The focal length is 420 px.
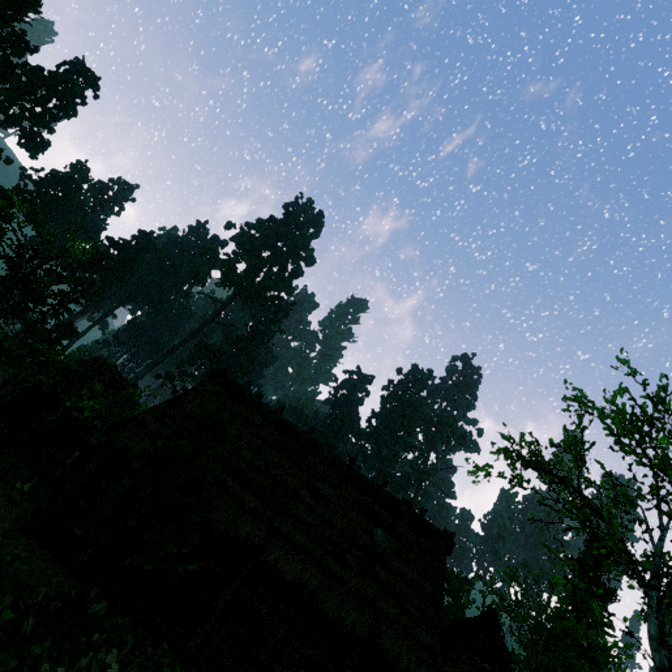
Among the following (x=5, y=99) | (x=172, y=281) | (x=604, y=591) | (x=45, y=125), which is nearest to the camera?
(x=604, y=591)

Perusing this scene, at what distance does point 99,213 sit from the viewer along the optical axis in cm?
7316

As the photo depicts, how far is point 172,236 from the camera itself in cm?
7727

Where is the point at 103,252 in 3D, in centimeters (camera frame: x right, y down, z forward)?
(-3542, -1289, 6394)

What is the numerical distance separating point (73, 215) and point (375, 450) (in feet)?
209

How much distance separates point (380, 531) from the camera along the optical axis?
1599cm

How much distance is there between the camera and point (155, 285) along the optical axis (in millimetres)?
73798

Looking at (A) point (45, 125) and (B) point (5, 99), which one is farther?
(A) point (45, 125)

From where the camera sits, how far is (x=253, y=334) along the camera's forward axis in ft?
237

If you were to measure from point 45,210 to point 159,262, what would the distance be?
17.3 metres

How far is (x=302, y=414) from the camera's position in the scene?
77.4 metres

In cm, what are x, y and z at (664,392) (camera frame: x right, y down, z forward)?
(1113, 187, 1400)

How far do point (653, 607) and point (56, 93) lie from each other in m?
73.5

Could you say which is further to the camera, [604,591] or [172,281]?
[172,281]

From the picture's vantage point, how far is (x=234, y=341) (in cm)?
7162

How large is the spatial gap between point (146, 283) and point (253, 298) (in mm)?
21816

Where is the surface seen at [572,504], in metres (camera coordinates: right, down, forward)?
(7.40, 5.24, 13.26)

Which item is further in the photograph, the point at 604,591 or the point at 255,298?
the point at 255,298

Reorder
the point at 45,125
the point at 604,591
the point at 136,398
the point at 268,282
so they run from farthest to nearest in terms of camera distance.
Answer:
1. the point at 268,282
2. the point at 45,125
3. the point at 604,591
4. the point at 136,398

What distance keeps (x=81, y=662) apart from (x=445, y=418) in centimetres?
7411

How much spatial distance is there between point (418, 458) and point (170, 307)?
52.6m

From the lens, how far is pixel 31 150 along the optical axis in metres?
54.1

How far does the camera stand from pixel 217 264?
228 ft
